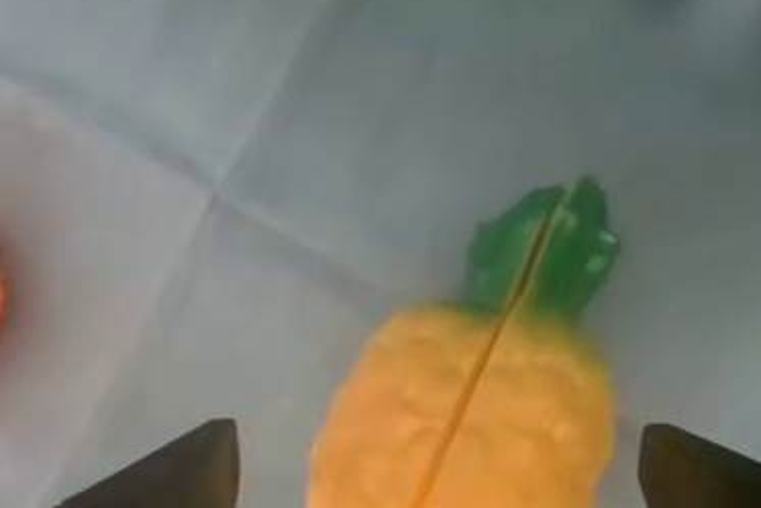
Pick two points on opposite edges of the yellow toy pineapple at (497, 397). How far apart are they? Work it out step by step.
Actual span ~ 4.3 cm
Endpoints: (377, 330), (611, 460)
Apparent span = sqrt((611 - 377)**2 + (460 - 330)**2) = 268 px
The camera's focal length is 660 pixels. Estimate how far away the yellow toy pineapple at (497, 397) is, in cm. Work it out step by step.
Distance = focal length * actual span / apparent span = 660 * 4.3 / 268 = 10.6 cm
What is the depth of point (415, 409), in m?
0.104
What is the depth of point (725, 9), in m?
0.128
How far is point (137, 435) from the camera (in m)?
0.148
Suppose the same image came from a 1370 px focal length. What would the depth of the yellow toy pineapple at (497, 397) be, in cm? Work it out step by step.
Distance = focal length * actual span / apparent span = 1370 * 4.3 / 268 = 22.0 cm
